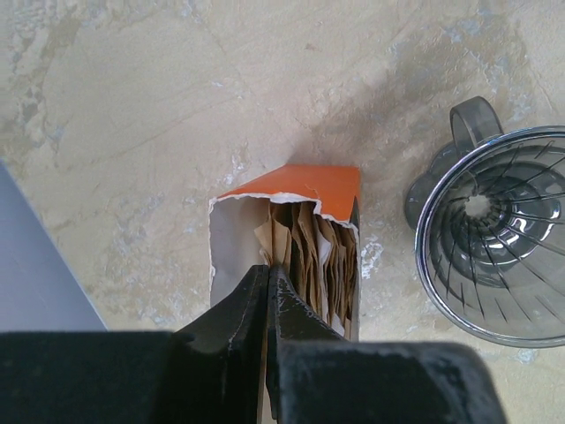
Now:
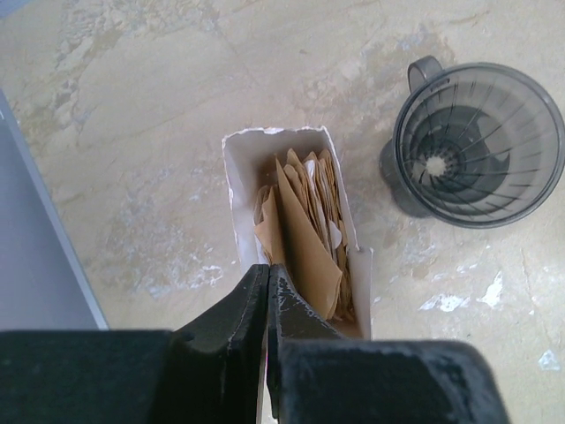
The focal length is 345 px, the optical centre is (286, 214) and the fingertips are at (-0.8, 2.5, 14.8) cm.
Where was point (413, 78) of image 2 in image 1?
[455, 125]
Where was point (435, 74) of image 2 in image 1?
[488, 141]
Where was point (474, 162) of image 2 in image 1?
[529, 216]
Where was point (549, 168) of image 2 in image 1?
out of view
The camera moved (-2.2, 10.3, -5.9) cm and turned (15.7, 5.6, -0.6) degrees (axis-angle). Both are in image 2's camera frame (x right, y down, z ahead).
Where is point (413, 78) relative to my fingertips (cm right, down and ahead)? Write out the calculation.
Match in image 1: (455, 125)
Lens distortion: small
With the camera's turn undone = (455, 125) rotated by (-15.7, -5.6, 0.6) degrees = (411, 225)
Shift in y = 225 − 78 = 147 px
Pixels from centre = 225 − 214 = 11 px
Depth = (focal length × move down − pixels from centre × move ahead) ÷ shift = (345 × 10.3 − 11 × (-5.9)) ÷ 147 = (3553.5 − (-64.9)) ÷ 147 = 3618.4 ÷ 147 = 24.6 cm
Right of the camera ≈ 9.1 cm
Down from the camera ≈ -9.9 cm
From the fingertips = (right, down, depth) − fingertips = (9.1, -9.9, 24.6) − (-0.8, 2.5, 14.8) = (9.9, -12.4, 9.8) cm
Would the fingertips close on that exact spot? no
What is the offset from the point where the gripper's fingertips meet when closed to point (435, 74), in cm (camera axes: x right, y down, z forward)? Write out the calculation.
Match in image 1: (488, 141)
Lens distortion: small
With the camera's turn undone = (488, 141) rotated by (-15.7, -5.6, 0.6) degrees = (442, 240)
Shift in y = 240 − 74 = 166 px
Pixels from centre = 240 − 214 = 26 px
Depth = (focal length × move down − pixels from centre × move ahead) ÷ shift = (345 × 10.3 − 26 × (-5.9)) ÷ 166 = (3553.5 − (-153.4)) ÷ 166 = 3706.9 ÷ 166 = 22.3 cm
Right of the camera ≈ 9.7 cm
Down from the camera ≈ -9.2 cm
From the fingertips = (right, down, depth) − fingertips = (9.7, -9.2, 22.3) − (-0.8, 2.5, 14.8) = (10.5, -11.7, 7.5) cm
Would the fingertips close on that exact spot? no
